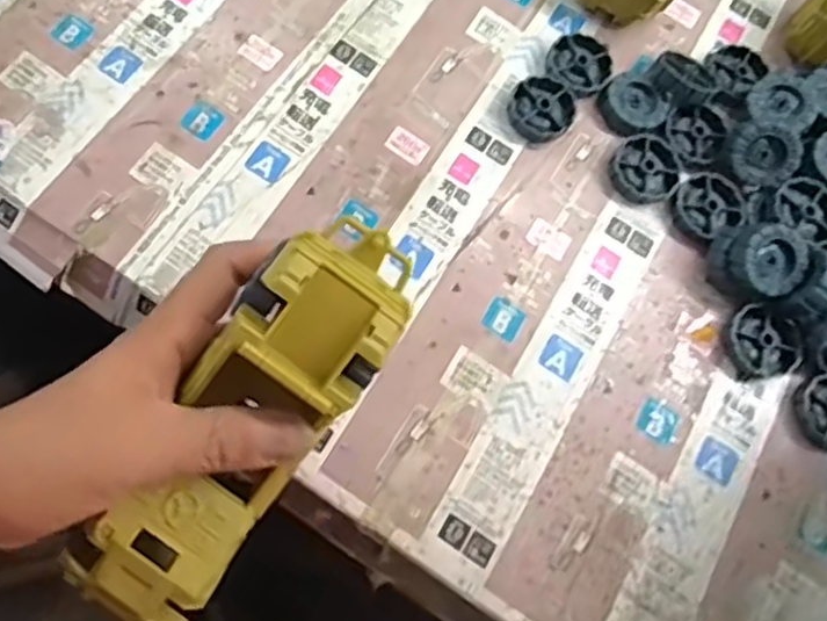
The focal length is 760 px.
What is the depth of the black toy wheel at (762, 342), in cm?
41.4
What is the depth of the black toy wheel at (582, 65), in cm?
46.3
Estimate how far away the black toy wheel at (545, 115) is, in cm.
44.9
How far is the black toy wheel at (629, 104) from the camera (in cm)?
45.6
